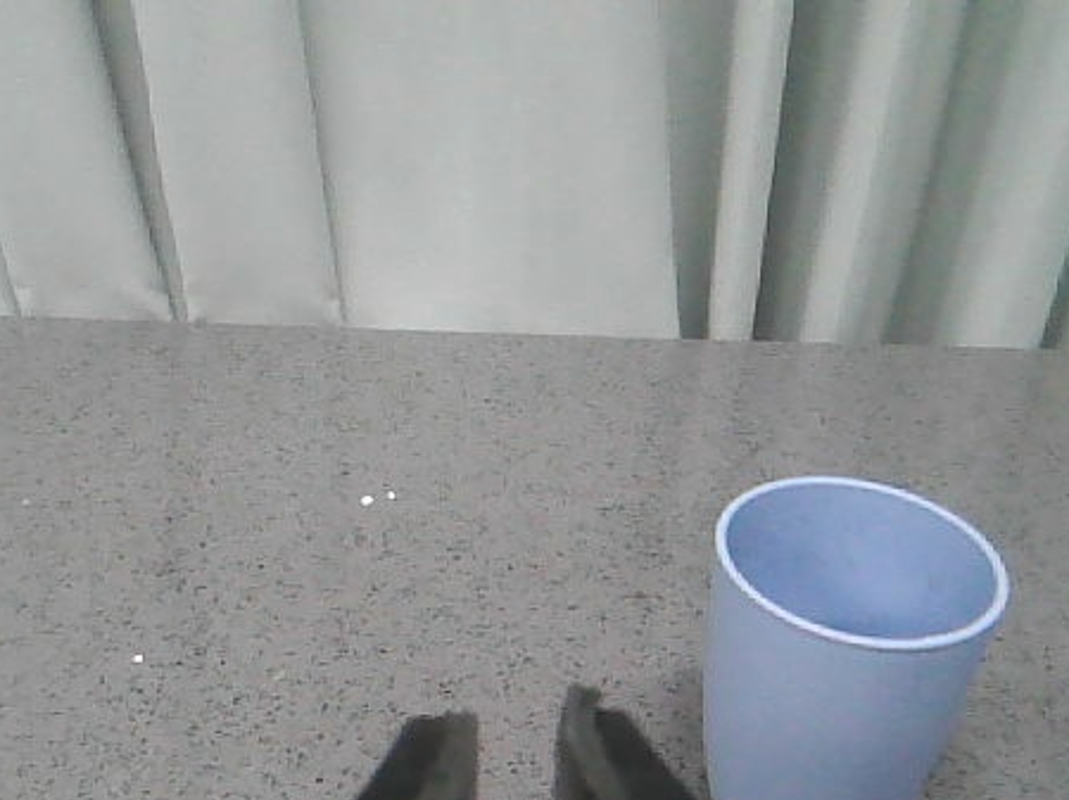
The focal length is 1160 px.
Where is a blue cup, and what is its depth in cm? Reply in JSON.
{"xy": [856, 594], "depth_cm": 36.7}
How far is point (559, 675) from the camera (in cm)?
43.4
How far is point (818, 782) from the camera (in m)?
0.326
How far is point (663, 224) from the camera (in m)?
0.650
